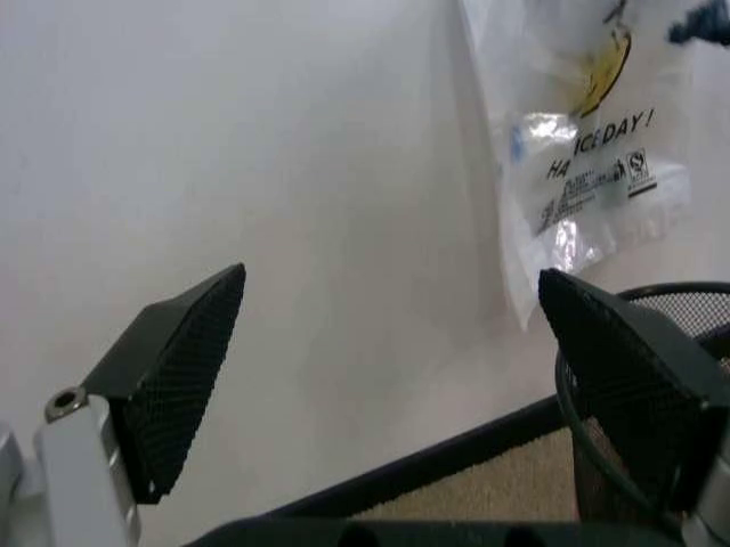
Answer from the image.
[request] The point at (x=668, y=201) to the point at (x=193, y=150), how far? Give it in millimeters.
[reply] Approx. 573mm.
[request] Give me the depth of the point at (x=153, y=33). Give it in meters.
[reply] Approx. 0.38m.
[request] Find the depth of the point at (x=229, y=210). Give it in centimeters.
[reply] Approx. 44cm.
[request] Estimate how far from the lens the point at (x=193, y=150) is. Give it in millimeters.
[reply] Approx. 415mm.
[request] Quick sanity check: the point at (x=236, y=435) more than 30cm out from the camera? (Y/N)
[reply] Y.
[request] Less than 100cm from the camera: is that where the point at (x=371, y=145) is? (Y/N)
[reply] Y.
